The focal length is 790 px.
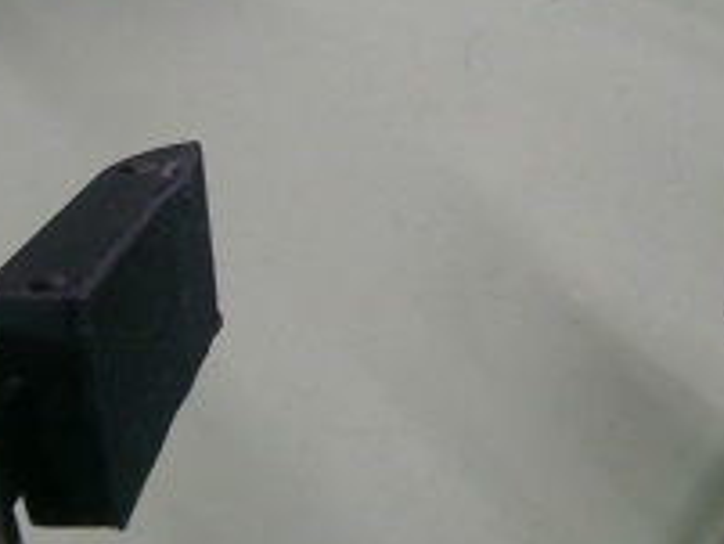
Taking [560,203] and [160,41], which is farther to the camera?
[160,41]

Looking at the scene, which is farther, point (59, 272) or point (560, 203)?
point (560, 203)

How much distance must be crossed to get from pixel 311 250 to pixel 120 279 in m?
0.093

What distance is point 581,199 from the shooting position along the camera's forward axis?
0.157 metres

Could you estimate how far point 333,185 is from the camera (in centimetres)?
17.9

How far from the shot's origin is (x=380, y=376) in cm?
15.3

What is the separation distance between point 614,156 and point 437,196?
3.8cm

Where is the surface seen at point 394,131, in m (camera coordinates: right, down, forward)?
(0.008, -0.033, 0.180)

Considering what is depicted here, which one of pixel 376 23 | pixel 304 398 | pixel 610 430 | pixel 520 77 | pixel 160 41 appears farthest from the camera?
pixel 160 41

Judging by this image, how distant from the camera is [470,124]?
0.175m

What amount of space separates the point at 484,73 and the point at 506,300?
0.059 meters

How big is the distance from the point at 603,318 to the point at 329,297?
2.19 inches

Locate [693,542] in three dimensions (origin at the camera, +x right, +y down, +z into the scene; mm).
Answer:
(50, 41, 118)

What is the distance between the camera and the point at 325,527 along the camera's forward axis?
5.62 inches

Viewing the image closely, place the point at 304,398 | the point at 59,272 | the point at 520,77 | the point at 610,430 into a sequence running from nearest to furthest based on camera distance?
the point at 59,272 → the point at 610,430 → the point at 304,398 → the point at 520,77

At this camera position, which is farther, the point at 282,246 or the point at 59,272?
the point at 282,246

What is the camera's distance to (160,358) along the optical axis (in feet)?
0.296

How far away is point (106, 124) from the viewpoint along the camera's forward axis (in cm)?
21.2

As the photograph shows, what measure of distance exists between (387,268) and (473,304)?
0.021 meters

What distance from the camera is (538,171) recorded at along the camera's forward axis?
163 millimetres

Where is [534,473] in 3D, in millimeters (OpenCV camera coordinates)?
(30, 34, 135)

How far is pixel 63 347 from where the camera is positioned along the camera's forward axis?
2.93 inches
